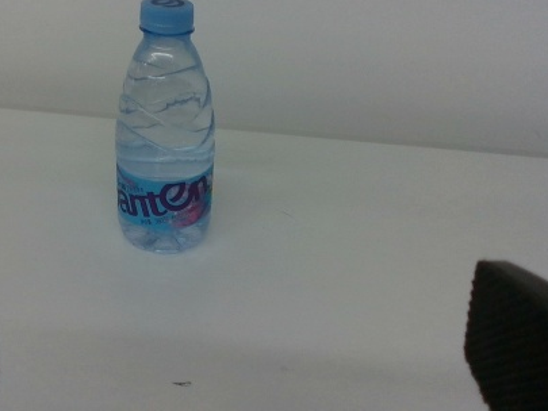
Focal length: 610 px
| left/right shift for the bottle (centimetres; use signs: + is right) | -3.2 |
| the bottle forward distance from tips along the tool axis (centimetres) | 24.3 |
